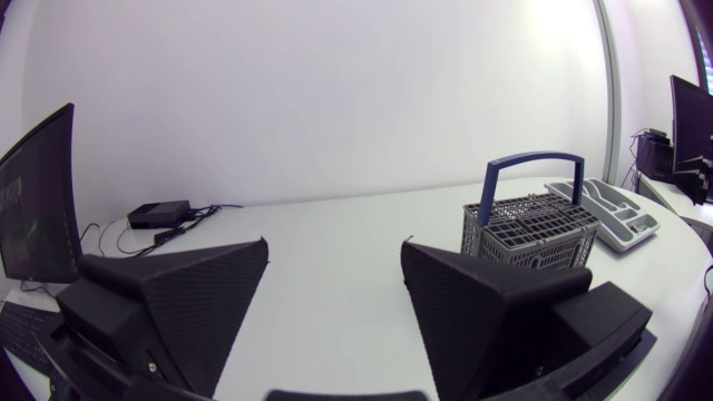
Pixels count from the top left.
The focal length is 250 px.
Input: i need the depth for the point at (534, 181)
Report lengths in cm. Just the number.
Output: 77.0
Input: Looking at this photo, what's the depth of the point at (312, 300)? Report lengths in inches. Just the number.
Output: 14.7
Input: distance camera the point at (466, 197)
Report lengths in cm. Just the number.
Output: 70.9
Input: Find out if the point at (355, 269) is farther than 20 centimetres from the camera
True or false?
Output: true
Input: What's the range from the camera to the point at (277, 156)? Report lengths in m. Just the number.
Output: 0.777
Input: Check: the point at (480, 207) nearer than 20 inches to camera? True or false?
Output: true
